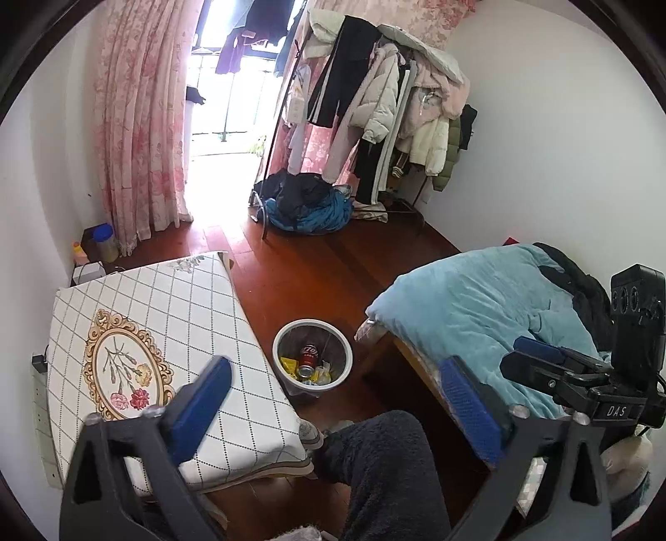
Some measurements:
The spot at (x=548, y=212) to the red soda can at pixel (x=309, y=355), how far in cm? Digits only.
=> 178.7
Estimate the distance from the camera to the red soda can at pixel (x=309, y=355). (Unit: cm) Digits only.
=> 84.4
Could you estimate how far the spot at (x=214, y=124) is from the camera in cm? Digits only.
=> 221.2
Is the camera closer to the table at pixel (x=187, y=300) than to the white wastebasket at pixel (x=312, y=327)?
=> Yes.
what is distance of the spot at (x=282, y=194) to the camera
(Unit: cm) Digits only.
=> 141.8
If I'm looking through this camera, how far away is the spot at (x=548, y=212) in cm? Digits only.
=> 125.7
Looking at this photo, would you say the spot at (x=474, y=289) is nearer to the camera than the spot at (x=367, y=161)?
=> Yes.
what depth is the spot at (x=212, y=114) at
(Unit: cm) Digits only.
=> 212.1
